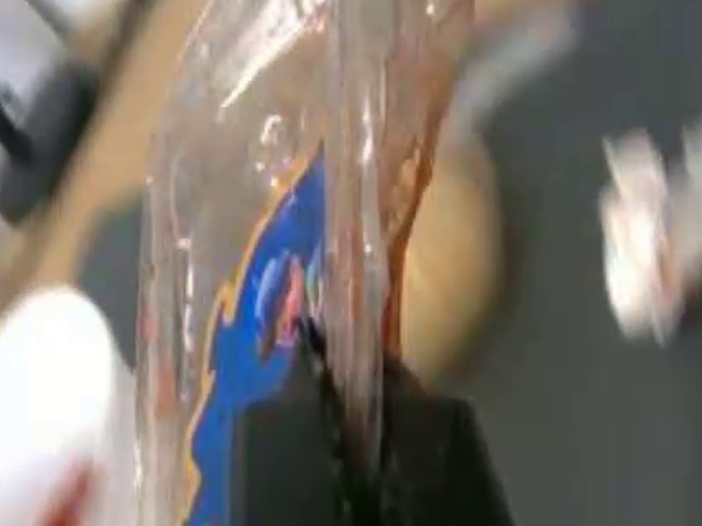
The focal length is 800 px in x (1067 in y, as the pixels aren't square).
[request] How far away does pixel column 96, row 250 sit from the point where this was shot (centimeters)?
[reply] Depth: 68.0 cm.
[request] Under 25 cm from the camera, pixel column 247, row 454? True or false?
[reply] true
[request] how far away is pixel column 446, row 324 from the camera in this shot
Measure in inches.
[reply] Maybe 13.4 in.
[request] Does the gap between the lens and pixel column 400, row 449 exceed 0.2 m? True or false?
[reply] false
